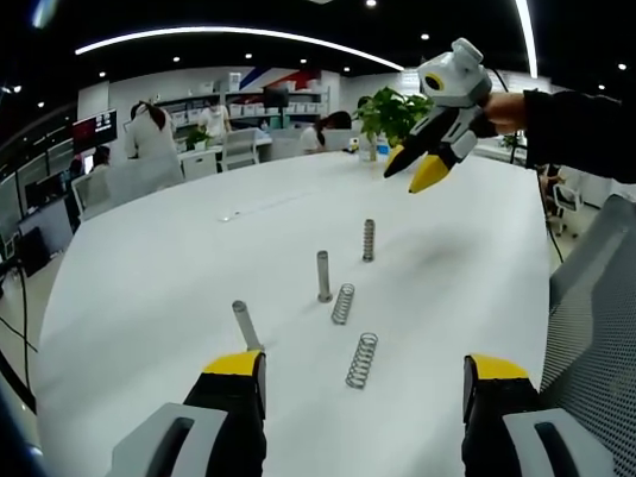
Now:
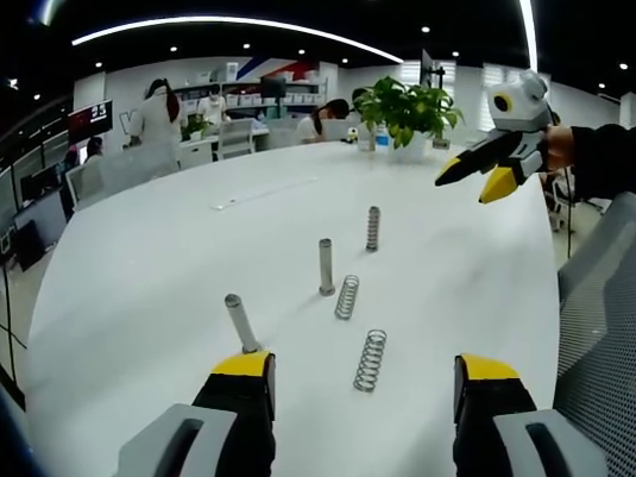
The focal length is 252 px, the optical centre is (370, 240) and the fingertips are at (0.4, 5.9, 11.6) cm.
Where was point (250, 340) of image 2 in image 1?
[254, 343]
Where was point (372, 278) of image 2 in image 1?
[368, 286]
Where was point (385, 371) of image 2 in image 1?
[376, 370]
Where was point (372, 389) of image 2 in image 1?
[363, 386]
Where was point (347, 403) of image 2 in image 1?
[340, 399]
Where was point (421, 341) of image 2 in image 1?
[411, 344]
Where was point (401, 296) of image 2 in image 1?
[394, 303]
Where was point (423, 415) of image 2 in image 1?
[421, 417]
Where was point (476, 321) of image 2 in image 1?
[466, 325]
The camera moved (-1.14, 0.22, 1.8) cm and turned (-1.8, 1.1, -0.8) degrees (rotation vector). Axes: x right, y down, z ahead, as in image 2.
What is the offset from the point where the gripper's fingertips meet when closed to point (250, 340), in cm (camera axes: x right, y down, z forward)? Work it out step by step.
In image 1: (254, 343)
Lens distortion: too large to triangulate
Depth by eye ≈ 16.4 cm
Right of the camera ≈ -9.1 cm
Down from the camera ≈ 7.6 cm
Offset = (right, down, depth) − fingertips = (-9.1, 7.6, 16.4) − (0.4, 5.9, 11.6) = (-9.5, 1.7, 4.8) cm
Between the fingers? no
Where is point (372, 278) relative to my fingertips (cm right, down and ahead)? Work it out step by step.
In image 1: (368, 286)
Lens distortion: small
Without the rotation = (368, 286) rotated by (1.8, -1.1, 0.8) degrees = (363, 278)
Disparity in x = 363 − 372 = -9 px, too small to triangulate
Depth by eye ≈ 27.4 cm
Right of the camera = (x − centre x) × depth ÷ focal length = (372 − 370) × 27.4 ÷ 252 = 0.2 cm
Down from the camera = (y − centre y) × depth ÷ focal length = (278 − 240) × 27.4 ÷ 252 = 4.1 cm
Offset = (right, down, depth) − fingertips = (0.2, 4.1, 27.4) − (0.4, 5.9, 11.6) = (-0.2, -1.8, 15.8) cm
Between the fingers? no
